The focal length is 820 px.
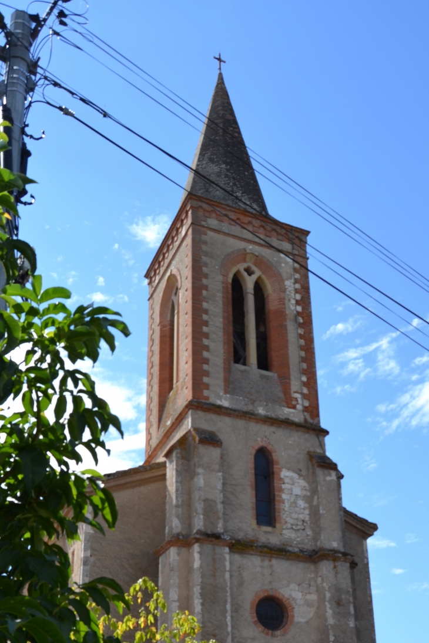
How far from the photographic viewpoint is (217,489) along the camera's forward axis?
1783 centimetres

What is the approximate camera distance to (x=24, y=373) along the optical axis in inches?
192

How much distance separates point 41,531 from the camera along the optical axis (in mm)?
4922

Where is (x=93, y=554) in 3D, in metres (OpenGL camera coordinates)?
(-2.57, -4.96, -17.36)

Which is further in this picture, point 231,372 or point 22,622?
point 231,372

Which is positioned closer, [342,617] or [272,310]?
[342,617]

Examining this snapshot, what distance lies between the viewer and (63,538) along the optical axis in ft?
63.7

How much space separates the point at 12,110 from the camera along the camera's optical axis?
7285 millimetres

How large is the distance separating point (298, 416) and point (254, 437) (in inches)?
62.3

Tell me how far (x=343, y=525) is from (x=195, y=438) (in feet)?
13.3

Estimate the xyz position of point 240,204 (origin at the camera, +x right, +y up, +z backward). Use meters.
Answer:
(0.75, 3.43, -23.83)

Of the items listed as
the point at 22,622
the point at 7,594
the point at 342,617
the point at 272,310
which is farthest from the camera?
the point at 272,310

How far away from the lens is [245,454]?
18984 millimetres

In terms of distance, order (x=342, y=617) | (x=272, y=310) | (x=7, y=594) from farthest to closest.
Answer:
(x=272, y=310), (x=342, y=617), (x=7, y=594)

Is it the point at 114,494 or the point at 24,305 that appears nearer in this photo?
the point at 24,305

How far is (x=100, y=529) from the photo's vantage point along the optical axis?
503 centimetres

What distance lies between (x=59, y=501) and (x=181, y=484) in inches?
525

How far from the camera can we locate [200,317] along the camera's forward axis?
68.0 feet

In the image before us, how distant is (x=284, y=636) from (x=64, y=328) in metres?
13.9

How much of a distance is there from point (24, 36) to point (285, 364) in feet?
47.6

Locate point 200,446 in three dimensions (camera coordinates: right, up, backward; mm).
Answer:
(-309, -2809, -18250)

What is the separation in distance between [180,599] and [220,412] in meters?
4.54

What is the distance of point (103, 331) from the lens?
5020 mm
